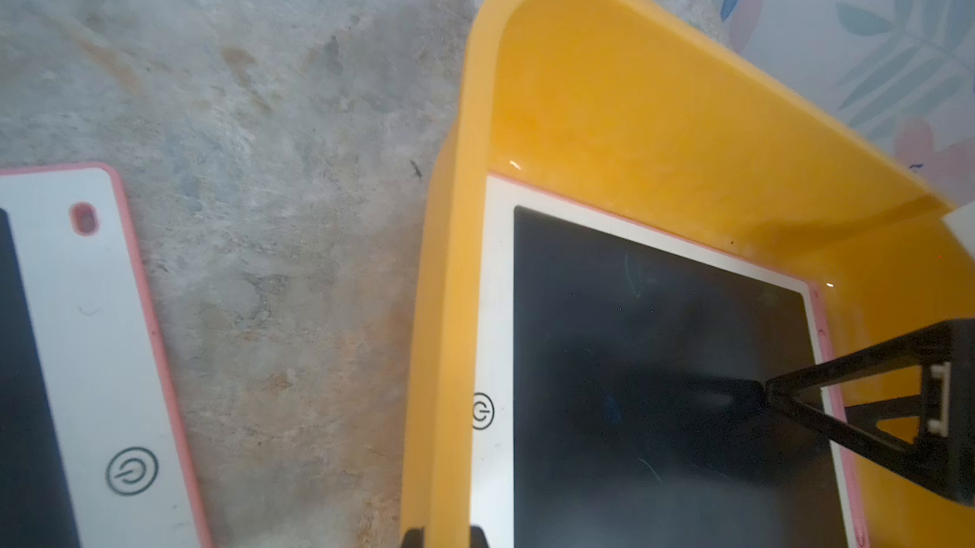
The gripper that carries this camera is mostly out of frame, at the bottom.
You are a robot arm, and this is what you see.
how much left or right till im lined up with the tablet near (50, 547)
left: 0.108 m
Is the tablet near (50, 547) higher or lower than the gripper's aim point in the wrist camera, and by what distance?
down: 0.012 m
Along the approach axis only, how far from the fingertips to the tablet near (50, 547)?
0.008 m
